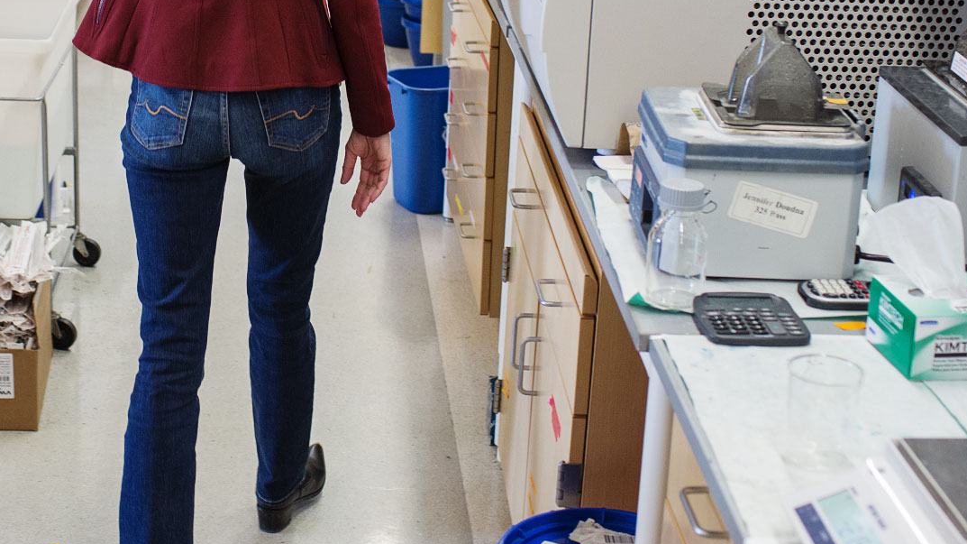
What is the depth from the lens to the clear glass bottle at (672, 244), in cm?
158.0
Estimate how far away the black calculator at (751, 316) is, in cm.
150.2
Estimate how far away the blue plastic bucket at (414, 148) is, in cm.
383.0
